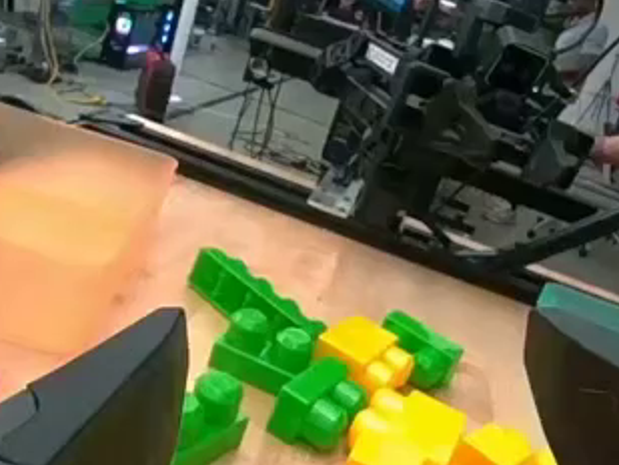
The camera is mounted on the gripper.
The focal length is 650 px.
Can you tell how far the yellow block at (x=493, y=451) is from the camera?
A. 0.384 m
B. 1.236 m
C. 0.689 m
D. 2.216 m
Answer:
A
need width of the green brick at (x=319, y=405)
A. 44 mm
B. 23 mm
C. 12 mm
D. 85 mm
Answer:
A
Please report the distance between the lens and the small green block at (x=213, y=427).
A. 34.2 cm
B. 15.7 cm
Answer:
A
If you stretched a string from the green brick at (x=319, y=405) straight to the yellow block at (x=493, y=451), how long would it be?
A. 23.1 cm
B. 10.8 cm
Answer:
B
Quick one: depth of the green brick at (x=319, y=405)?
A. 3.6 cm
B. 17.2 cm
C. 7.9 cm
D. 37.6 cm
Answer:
D
